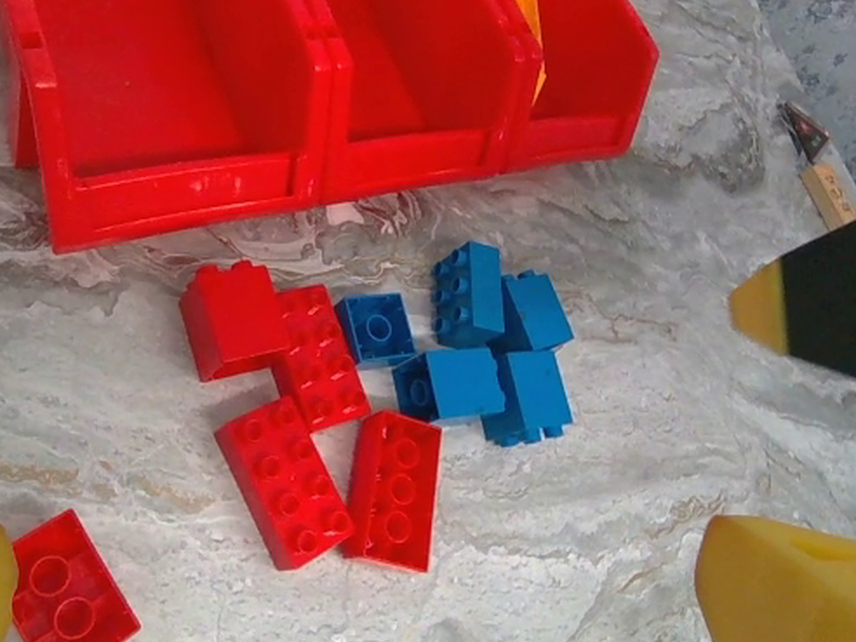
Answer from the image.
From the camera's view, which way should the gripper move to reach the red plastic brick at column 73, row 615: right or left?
left

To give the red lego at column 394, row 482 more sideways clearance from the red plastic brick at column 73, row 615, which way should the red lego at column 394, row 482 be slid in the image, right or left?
right

